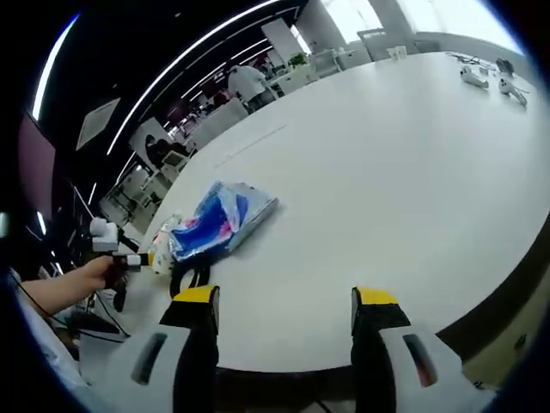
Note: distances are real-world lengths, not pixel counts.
(1) Length of the straight line joining point (146, 272) and point (186, 79)?
Solution: Roughly 5.669 m.
(2) Length of the straight line joining point (223, 318) and point (359, 214)?
Solution: Roughly 0.212 m.
(3) Length of the straight line joining point (223, 134) and point (266, 100)?
Solution: Roughly 1.926 m.
(4) What distance separates point (266, 100) from the camera?
Solution: Maybe 2.489 m.
(5) Between point (186, 79) and point (283, 213), which is nearer the lens?
Solution: That would be point (283, 213).
(6) checking depth order, point (223, 318) or point (146, 272) nearer the camera?
Solution: Going with point (223, 318).
(7) How far away from the viewer does point (223, 134) sit?
Solution: Maybe 1.028 m.
(8) How far does the camera sit from point (359, 214)?
Solution: Maybe 0.197 m.
